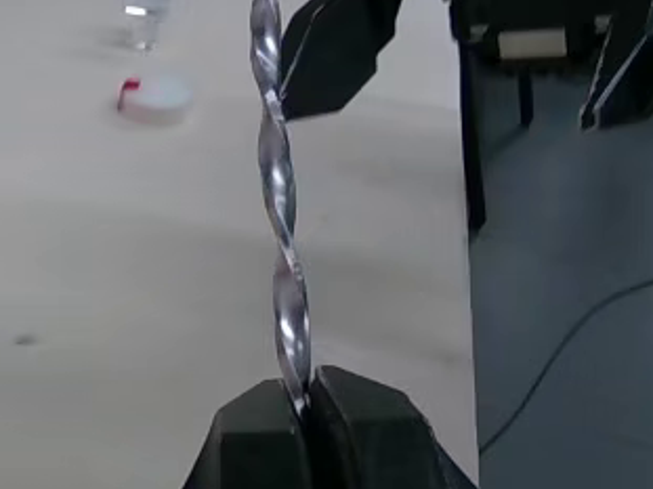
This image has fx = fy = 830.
What is the Euclidean distance between the spot at pixel (418, 282) and the spot at pixel (223, 462), in mm? A rough figure will do.
=> 285
Quick one: depth of the cap at (162, 93), in mm? A rough figure will do.
=> 429
distance the cap at (162, 93) and the spot at pixel (234, 445)
(Unit: mm) A rough figure will do.
=> 377
Which one is more in the foreground, the spot at pixel (353, 487) or the spot at pixel (72, 326)?
=> spot at pixel (353, 487)
How far is the spot at pixel (420, 261) from where the picture was taken, in mm? A rough figure will do.
=> 362
which is deeper the spot at pixel (223, 462) or the spot at pixel (330, 66)
=> spot at pixel (330, 66)
